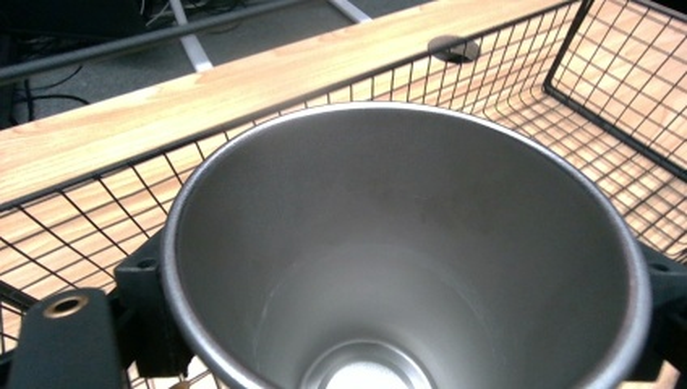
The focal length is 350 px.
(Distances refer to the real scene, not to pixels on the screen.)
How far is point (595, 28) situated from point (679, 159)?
0.592 feet

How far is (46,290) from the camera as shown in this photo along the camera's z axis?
0.183m

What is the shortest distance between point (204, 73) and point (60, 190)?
19.9 centimetres

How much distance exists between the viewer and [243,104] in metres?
0.276

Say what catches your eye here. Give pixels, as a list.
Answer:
- steel cup (405, 261)

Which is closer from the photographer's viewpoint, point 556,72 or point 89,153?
point 89,153

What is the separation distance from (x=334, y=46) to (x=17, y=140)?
0.848 feet

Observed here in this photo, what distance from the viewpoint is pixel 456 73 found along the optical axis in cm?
30.4

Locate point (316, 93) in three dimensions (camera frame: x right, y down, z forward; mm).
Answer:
(-13, -49, 170)

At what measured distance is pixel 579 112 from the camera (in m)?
0.269

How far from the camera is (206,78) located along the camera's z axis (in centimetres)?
29.7

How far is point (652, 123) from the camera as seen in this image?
263 millimetres

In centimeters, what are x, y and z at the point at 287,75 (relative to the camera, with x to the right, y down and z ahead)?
(-4.8, -10.2, 30.0)

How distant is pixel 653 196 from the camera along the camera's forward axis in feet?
0.727

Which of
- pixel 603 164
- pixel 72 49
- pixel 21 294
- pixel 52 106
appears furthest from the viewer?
pixel 72 49

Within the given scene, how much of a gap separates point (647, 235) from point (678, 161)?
78mm

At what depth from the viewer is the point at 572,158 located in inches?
9.52

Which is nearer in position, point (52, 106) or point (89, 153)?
point (89, 153)
